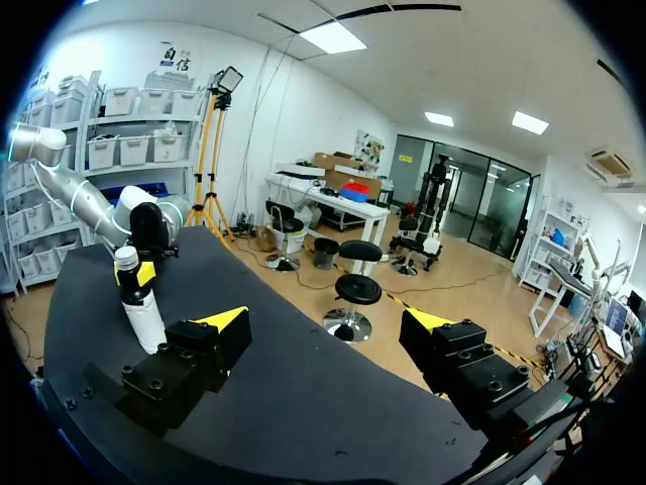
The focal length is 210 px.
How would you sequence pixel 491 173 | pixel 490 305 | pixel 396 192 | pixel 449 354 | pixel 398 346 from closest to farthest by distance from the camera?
pixel 449 354
pixel 398 346
pixel 490 305
pixel 491 173
pixel 396 192

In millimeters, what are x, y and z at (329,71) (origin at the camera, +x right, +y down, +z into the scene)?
(10, -2476, 2358)

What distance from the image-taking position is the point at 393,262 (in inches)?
103.88

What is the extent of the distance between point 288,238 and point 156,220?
177.5 centimetres

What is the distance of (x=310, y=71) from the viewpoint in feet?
7.437

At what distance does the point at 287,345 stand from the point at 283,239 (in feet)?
6.103

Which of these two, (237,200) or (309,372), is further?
(237,200)

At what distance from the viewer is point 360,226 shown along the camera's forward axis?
3.653 metres

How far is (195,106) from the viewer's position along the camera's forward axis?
125.0 cm

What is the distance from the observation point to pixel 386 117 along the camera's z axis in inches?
158.29

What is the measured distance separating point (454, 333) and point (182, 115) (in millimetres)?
2015

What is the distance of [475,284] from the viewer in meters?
2.370

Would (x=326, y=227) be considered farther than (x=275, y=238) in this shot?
Yes

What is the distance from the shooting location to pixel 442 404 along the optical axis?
256 mm

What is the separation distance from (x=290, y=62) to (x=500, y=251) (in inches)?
213.10

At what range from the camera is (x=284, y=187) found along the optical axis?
2220 millimetres

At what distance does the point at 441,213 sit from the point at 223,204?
2824 mm

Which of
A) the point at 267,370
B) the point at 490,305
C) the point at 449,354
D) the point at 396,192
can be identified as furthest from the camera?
the point at 396,192

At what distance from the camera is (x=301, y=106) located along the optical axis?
2.483 metres

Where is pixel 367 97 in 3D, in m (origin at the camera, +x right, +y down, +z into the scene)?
(0.710, -2.628, 3.184)

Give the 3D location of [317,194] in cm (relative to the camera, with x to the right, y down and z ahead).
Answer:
(-11.0, -45.9, 202.1)

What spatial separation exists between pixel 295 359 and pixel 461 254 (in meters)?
3.966

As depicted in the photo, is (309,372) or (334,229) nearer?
(309,372)
